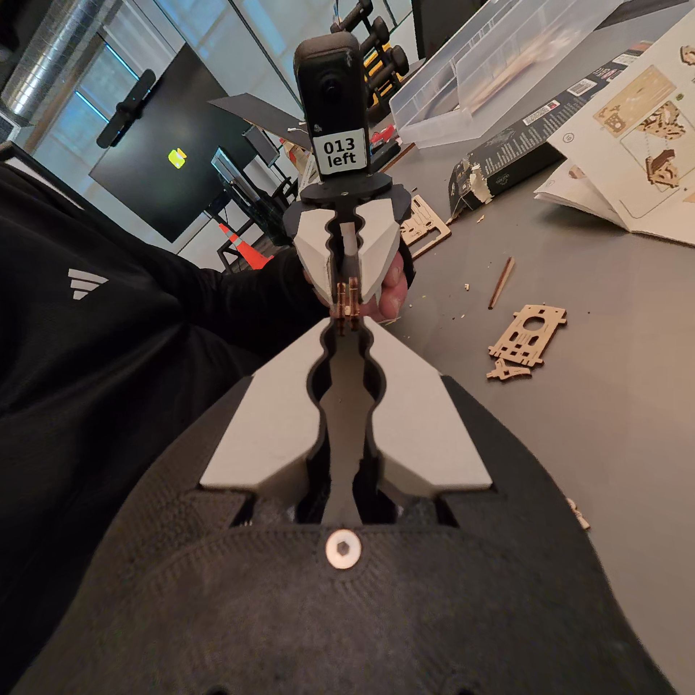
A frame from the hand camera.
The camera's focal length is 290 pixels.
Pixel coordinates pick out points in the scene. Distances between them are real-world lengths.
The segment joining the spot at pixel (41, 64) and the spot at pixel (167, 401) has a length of 4.855 metres.
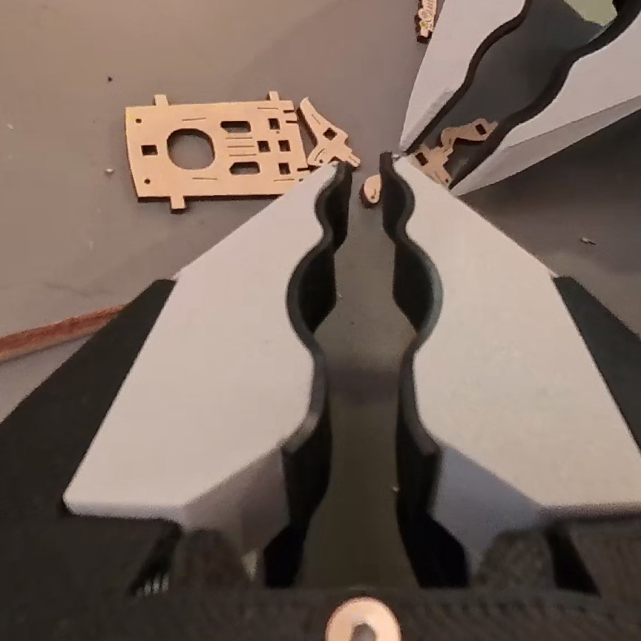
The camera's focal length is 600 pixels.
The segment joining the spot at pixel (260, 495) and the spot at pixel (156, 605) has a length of 0.018 metres.
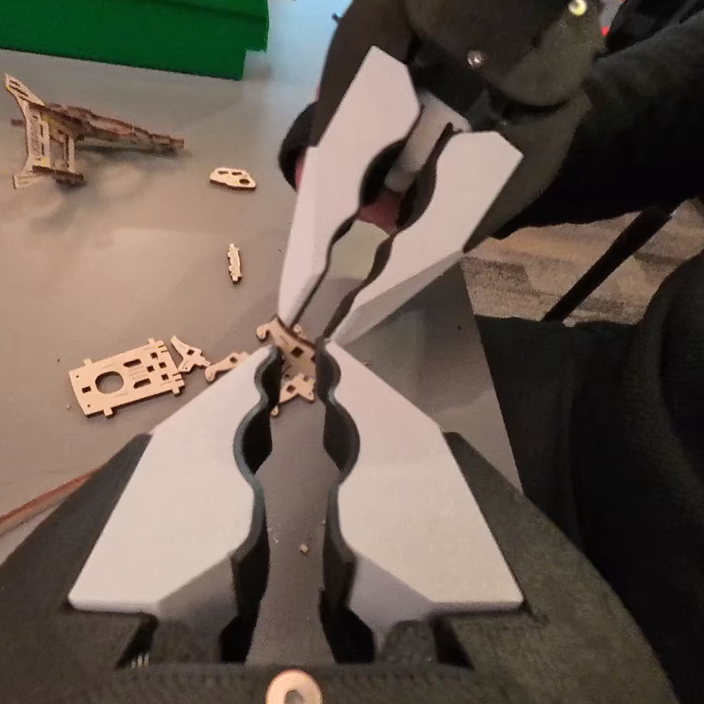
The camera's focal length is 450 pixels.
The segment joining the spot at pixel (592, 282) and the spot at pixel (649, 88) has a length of 0.501 metres.
